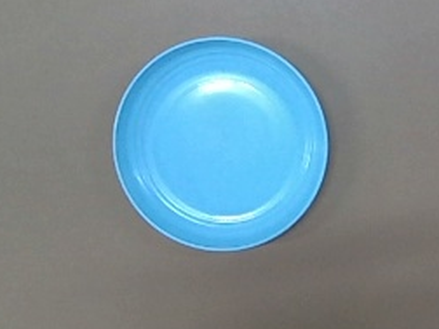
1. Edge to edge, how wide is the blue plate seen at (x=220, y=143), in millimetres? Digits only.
200
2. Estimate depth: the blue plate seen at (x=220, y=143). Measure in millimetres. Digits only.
637
